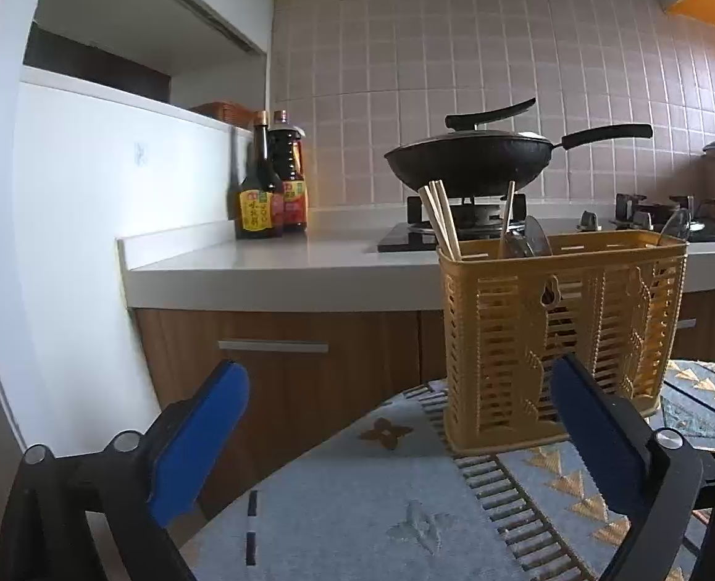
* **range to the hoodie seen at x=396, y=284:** not visible
* **pixel of the utensil basket:** x=560, y=334
* **kitchen counter pixel:** x=289, y=266
